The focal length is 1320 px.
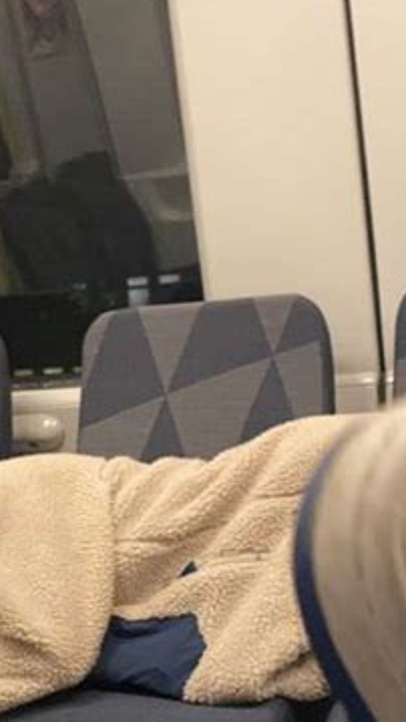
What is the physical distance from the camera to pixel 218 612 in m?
1.82

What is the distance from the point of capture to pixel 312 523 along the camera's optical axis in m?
0.70

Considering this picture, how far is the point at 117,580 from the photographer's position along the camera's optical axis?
1.91m

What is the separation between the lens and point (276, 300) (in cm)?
230

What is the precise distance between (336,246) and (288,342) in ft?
0.87

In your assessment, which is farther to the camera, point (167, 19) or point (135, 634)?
point (167, 19)

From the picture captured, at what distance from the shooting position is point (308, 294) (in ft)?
8.08

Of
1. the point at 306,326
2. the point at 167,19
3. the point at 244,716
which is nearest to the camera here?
the point at 244,716

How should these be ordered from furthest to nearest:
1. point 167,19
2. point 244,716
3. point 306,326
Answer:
1. point 167,19
2. point 306,326
3. point 244,716

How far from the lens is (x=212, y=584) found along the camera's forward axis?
184 cm

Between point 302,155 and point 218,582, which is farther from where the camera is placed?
point 302,155

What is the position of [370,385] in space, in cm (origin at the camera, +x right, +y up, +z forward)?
(31, -5, 245)

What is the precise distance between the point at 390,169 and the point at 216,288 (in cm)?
40

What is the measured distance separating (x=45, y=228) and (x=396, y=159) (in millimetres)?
869

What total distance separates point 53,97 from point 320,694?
1643mm

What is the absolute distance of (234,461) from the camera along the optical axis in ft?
6.41

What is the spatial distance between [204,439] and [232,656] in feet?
2.00

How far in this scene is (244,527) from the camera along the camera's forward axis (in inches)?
74.5

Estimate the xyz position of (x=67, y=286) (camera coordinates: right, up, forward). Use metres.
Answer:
(-0.30, 0.16, 2.89)

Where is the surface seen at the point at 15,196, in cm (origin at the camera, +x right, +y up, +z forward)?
(-42, 37, 295)

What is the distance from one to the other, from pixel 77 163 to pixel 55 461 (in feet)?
3.38

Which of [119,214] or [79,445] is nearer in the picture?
[79,445]

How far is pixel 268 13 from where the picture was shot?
7.97 feet
